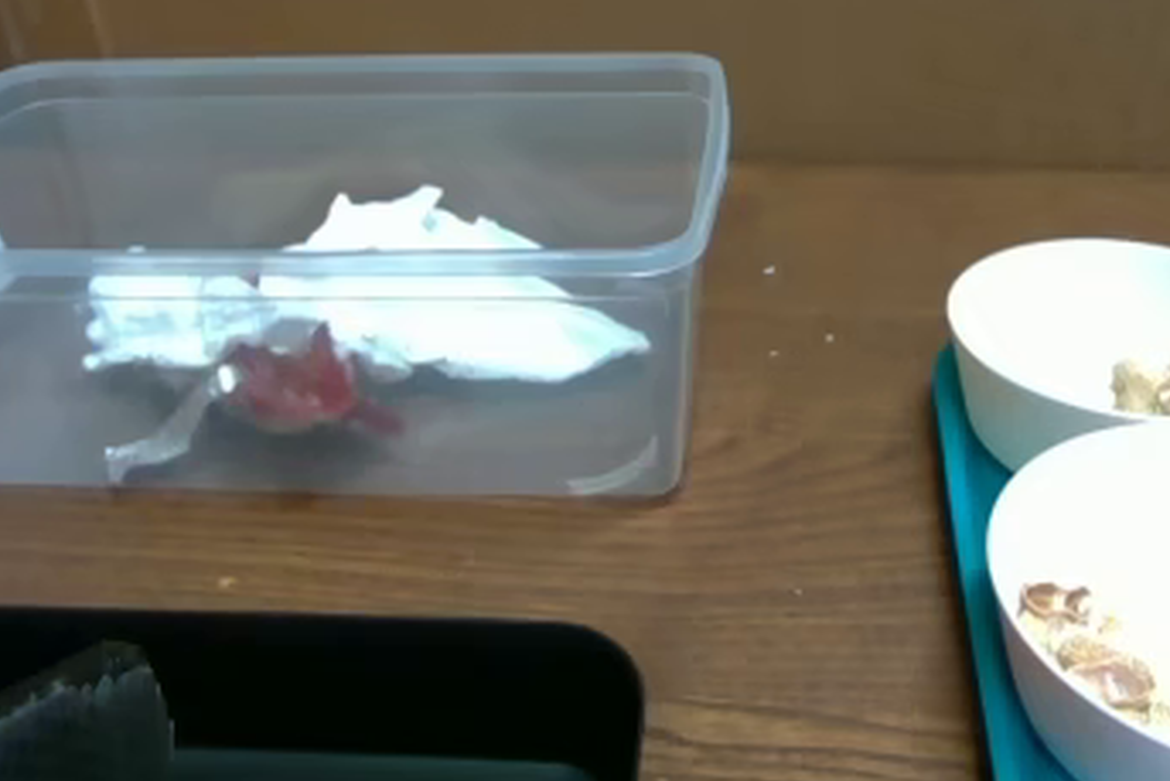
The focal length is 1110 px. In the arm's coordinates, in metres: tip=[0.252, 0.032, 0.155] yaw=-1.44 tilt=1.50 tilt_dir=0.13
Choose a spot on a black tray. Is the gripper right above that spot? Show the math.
Black tray: pixel (407, 752)
Going straight down, the gripper lands: below the image
Error right in the image ≈ -0.076 m
Error up in the image ≈ 0.122 m
Image right, in the arm's axes = (cos(yaw), sin(yaw)) = (cos(-1.44), sin(-1.44)) = (0.130, -0.991)
Image up, in the arm's axes = (-sin(yaw), cos(yaw)) = (0.991, 0.130)
Move = error right × image right + error up × image up = -0.076 × (0.130, -0.991) + 0.122 × (0.991, 0.130) = (0.111, 0.091) m
Goal = tip + move = (0.252, 0.032) + (0.111, 0.091) = (0.363, 0.123) m
Distance to move = √(0.111² + 0.091²) = 0.144 m
Lined up (within 0.02 m)? 0.144 ≥ 0.02, so no
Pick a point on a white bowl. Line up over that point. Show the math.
White bowl: pixel (1076, 305)
Going straight down, the gripper lands: below the image
Error right in the image ≈ 0.143 m
Error up in the image ≈ 0.304 m
Image right, in the arm's axes = (cos(yaw), sin(yaw)) = (cos(-1.44), sin(-1.44)) = (0.130, -0.991)
Image up, in the arm's axes = (-sin(yaw), cos(yaw)) = (0.991, 0.130)
Move = error right × image right + error up × image up = 0.143 × (0.130, -0.991) + 0.304 × (0.991, 0.130) = (0.320, -0.102) m
Goal = tip + move = (0.252, 0.032) + (0.320, -0.102) = (0.572, -0.070) m
Distance to move = √(0.320² + (-0.102)²) = 0.336 m
Lined up already (within 0.02 m)? 0.336 ≥ 0.02, so no
